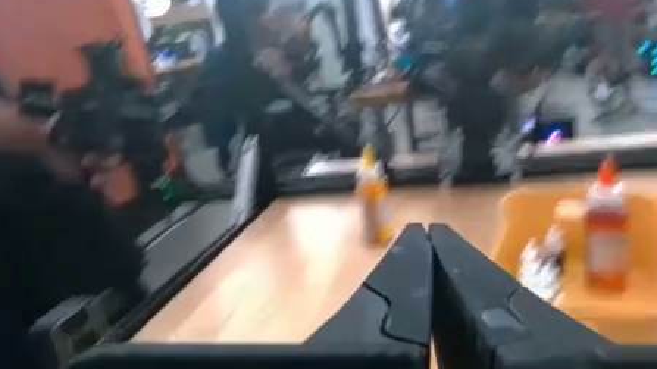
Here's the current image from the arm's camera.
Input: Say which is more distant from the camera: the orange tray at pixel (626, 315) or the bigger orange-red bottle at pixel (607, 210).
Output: The bigger orange-red bottle
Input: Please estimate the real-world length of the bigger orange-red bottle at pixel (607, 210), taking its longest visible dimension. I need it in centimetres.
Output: 11.5 centimetres
